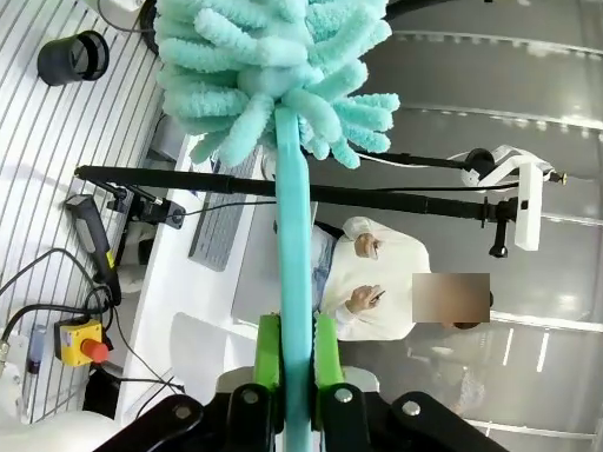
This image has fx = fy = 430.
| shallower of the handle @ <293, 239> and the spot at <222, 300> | handle @ <293, 239> |
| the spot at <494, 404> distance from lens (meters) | 2.1 |
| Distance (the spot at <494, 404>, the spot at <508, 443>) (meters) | 0.3 |
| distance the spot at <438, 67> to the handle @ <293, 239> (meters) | 2.9 |
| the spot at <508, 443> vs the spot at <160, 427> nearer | spot at <160, 427> |
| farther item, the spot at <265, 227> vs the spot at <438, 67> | spot at <438, 67> |
